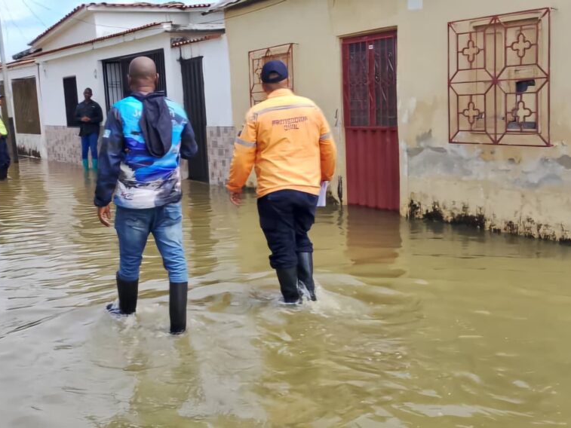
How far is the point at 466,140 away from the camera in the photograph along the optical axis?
729 cm

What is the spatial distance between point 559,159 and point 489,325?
102 inches

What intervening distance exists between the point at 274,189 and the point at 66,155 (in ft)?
50.6

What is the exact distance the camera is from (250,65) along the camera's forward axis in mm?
10796

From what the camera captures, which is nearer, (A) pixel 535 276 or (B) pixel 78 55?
(A) pixel 535 276

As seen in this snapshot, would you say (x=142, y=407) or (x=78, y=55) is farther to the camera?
(x=78, y=55)

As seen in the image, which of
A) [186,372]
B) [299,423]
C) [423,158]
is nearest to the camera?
[299,423]

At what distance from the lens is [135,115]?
13.7 feet

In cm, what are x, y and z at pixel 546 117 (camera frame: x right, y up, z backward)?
(235, 87, -648)

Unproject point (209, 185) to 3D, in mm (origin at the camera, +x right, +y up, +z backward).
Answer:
(-1328, 493, -12397)

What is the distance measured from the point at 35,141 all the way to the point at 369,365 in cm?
1920

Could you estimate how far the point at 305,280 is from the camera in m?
4.96

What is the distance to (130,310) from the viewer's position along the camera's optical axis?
184 inches

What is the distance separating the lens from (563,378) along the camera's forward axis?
356 cm

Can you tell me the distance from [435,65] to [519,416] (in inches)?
198

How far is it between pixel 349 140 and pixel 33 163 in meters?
12.2

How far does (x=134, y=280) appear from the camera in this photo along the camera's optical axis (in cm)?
456

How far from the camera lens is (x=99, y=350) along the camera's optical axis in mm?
4224

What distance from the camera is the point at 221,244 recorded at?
729cm

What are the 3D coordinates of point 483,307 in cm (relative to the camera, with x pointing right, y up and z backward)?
(132, -62, -481)

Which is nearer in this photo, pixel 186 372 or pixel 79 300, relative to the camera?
pixel 186 372

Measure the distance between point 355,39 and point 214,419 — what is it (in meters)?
6.50

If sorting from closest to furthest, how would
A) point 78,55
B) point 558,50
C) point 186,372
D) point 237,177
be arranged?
point 186,372 < point 237,177 < point 558,50 < point 78,55
